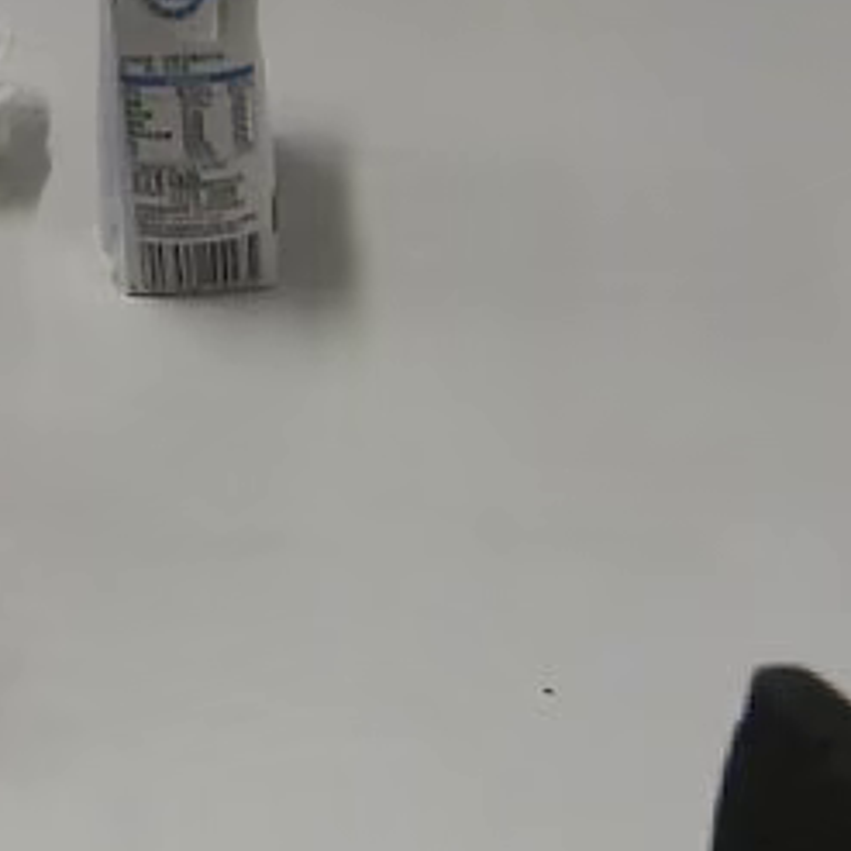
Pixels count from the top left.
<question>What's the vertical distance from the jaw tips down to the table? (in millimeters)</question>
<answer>The drop is 201 mm.</answer>
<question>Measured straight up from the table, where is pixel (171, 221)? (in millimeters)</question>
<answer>Its height is 27 mm.</answer>
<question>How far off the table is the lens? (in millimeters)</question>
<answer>It's 312 mm up.</answer>
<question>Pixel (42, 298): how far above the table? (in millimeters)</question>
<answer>Its height is 0 mm.</answer>
